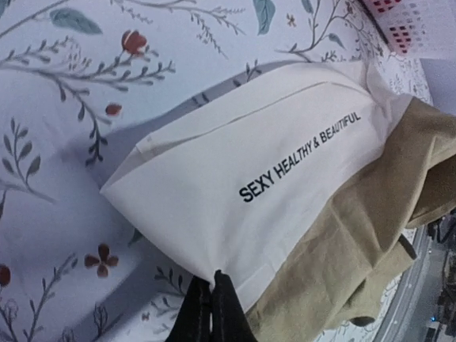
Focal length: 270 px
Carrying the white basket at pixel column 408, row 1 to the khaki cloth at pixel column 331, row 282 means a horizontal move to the left in the frame.
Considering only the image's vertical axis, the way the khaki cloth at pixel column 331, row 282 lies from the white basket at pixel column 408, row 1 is down.
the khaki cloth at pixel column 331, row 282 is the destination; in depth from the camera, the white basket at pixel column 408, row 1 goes closer
